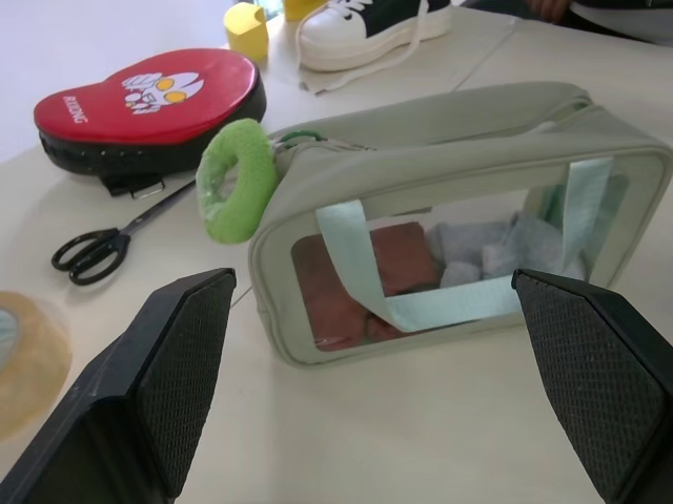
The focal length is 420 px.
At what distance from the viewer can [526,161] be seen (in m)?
0.21

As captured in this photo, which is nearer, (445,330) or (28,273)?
(445,330)

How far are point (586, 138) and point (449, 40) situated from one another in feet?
1.59

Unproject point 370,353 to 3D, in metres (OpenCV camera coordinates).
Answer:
(0.024, 0.072, 0.302)

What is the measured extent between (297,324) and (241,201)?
3.61 inches

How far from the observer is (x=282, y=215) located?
0.683 feet

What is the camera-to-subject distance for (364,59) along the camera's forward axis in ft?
1.86

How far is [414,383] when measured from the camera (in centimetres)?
28.6

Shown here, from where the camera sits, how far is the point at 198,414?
0.251 feet

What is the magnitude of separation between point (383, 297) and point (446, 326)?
0.08 meters

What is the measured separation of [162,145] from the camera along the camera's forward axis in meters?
0.41

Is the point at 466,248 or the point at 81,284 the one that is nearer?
the point at 466,248

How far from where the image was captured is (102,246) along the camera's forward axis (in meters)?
0.38

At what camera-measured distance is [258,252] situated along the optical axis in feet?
0.72

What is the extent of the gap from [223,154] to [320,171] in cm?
6.6

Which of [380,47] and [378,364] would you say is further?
[380,47]

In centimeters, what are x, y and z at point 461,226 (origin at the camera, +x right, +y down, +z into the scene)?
(9.6, -2.2, 32.2)

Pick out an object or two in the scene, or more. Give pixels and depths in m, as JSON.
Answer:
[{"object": "fuzzy lime-green plush keychain", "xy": [237, 179], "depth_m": 0.227}]
